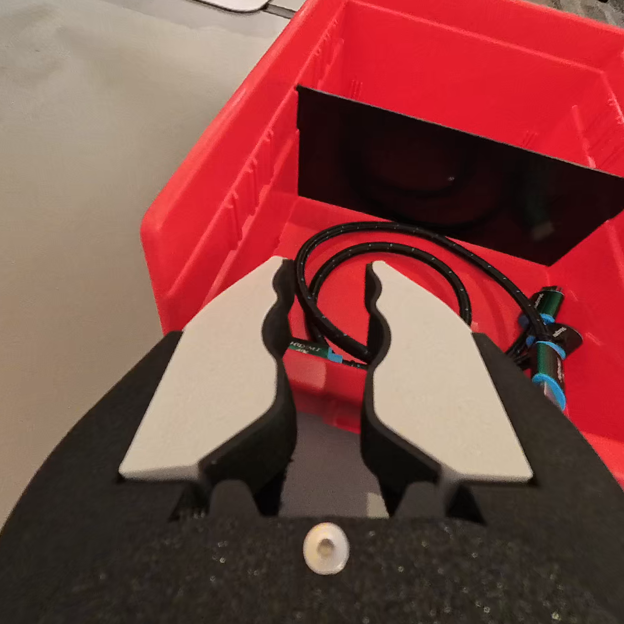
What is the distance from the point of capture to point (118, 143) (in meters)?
0.266

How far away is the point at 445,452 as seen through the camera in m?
0.065

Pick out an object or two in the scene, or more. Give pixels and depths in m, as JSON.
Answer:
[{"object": "red plastic bin", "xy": [462, 45], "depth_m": 0.263}]

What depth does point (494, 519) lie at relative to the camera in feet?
0.185

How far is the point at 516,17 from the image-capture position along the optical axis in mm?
243

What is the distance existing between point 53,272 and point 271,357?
182 mm

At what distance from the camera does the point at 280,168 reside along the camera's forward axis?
19.8 cm

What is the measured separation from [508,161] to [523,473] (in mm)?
186

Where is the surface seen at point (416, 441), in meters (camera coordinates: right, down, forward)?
(0.019, 0.023, 0.067)

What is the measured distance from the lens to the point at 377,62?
28.6cm

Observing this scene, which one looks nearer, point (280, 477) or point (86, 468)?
point (86, 468)

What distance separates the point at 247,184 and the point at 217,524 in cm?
13.6

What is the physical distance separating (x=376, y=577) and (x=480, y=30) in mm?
339

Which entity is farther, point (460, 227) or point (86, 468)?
point (460, 227)

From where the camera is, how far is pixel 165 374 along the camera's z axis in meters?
0.082

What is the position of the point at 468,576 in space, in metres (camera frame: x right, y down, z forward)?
(0.020, 0.033, 0.047)

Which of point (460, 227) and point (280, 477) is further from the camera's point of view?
point (460, 227)

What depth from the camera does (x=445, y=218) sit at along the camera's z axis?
0.777ft
